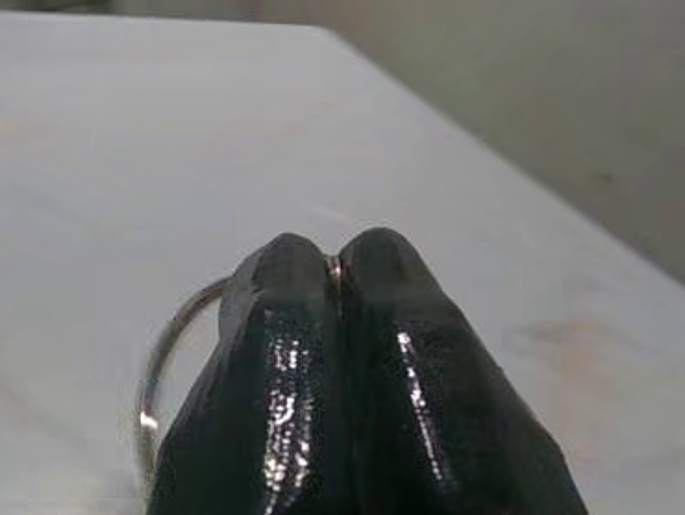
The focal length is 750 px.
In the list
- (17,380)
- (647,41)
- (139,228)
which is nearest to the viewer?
(17,380)

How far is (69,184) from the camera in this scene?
44.0 cm

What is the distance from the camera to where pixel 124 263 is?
0.366 metres

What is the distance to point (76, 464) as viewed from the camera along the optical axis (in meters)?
0.244

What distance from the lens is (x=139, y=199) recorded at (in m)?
0.436

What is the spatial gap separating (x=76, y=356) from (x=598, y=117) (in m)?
0.713

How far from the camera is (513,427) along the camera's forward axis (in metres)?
0.067

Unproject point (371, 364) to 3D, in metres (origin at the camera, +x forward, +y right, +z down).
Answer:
(0.073, 0.003, 0.010)

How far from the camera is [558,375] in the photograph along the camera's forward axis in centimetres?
33.7

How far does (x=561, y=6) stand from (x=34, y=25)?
2.023ft

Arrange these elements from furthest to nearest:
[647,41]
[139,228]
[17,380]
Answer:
[647,41], [139,228], [17,380]

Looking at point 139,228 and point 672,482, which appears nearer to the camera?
point 672,482

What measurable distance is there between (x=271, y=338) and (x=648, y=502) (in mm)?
246

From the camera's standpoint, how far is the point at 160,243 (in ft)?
1.288

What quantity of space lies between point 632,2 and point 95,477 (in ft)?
2.592

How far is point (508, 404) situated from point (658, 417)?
0.281m

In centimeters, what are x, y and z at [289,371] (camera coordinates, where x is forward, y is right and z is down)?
(6.8, -0.5, 1.0)

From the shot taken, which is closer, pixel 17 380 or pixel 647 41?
pixel 17 380

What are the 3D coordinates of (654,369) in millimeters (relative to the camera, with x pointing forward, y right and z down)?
(355, 138, 50)

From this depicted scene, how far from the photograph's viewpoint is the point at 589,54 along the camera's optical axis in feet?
2.825

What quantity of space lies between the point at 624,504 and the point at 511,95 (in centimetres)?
73.8

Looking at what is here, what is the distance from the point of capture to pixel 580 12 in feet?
2.835

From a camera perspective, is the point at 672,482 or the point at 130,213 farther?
the point at 130,213
